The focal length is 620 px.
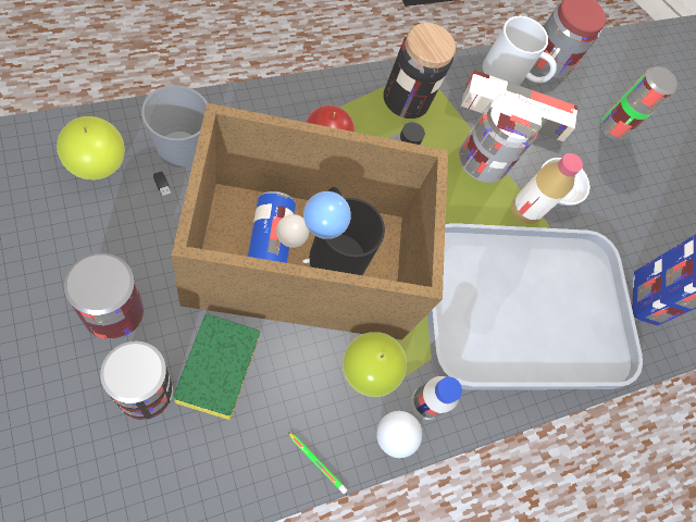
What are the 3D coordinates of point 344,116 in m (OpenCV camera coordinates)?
(-0.005, -0.208, 0.897)

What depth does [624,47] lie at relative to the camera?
45.70 inches

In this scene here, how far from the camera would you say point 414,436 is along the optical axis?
2.469 feet

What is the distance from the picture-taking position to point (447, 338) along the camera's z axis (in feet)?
2.83

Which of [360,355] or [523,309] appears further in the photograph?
[523,309]

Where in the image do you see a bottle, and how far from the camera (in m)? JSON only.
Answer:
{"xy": [546, 188], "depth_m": 0.880}

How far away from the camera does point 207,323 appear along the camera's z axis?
777 millimetres

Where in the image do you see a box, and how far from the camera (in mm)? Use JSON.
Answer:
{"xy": [549, 108], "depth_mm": 1015}

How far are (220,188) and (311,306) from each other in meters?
0.24

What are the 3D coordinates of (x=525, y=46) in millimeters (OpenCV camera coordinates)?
(302, -365, 1058)

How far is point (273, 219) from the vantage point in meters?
0.82

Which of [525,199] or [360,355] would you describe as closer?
[360,355]

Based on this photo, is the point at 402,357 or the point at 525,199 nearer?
the point at 402,357

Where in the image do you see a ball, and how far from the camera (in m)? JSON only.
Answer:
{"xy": [326, 214], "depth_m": 0.717}

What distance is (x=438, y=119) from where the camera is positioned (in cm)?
101.2

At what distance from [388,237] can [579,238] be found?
1.008 feet

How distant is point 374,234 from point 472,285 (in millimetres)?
181

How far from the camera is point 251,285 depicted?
2.355 ft

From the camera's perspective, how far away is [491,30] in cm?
218.0

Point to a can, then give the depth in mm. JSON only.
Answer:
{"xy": [638, 102], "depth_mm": 981}

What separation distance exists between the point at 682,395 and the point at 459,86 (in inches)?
49.28
